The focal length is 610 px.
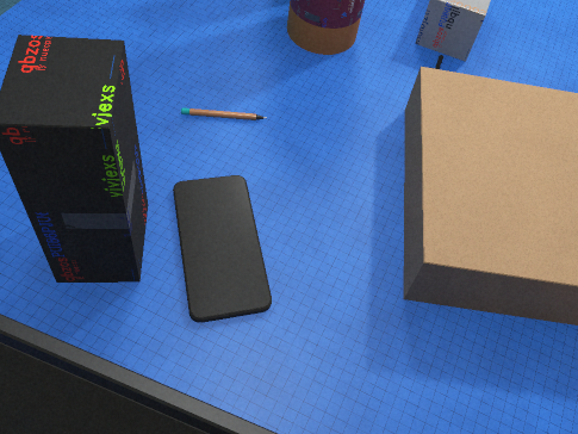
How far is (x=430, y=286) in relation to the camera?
0.525m

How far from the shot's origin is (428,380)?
0.510 m

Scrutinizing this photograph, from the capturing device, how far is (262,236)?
573 mm

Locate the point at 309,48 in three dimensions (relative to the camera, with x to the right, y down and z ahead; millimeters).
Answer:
(25, -203, 720)

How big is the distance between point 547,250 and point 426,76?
0.220 meters

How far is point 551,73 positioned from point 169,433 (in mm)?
670

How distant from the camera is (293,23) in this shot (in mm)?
712

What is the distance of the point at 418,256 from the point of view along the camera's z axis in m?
0.514

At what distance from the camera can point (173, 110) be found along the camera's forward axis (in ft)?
2.131

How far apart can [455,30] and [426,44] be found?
1.75 inches

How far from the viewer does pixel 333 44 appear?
2.338 feet

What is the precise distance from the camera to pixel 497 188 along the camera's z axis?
54.5cm

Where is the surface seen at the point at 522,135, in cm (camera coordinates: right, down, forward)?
(23.1, -8.1, 58.7)

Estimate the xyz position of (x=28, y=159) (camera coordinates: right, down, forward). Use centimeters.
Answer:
(-16.5, -3.7, 39.1)

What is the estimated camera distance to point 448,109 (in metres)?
0.596
